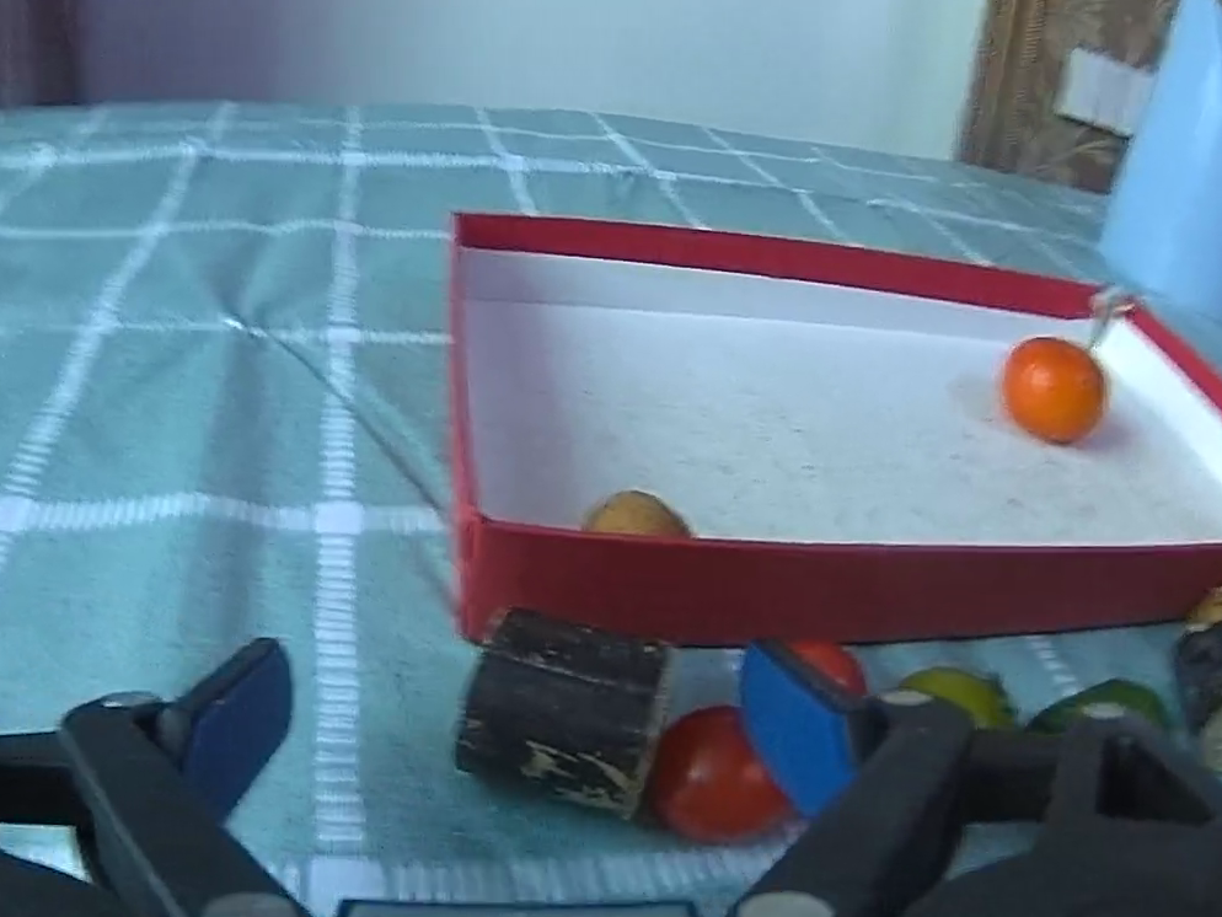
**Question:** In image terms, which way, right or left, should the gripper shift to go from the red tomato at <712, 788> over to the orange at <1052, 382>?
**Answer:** right

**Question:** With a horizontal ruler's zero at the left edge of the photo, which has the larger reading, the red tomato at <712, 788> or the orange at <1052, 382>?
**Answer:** the orange

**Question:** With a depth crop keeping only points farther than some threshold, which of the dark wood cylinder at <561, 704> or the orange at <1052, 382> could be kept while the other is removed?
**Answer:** the orange

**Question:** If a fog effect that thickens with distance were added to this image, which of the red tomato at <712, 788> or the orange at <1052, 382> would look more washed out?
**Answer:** the orange

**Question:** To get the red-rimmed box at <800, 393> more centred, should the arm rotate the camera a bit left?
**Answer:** no

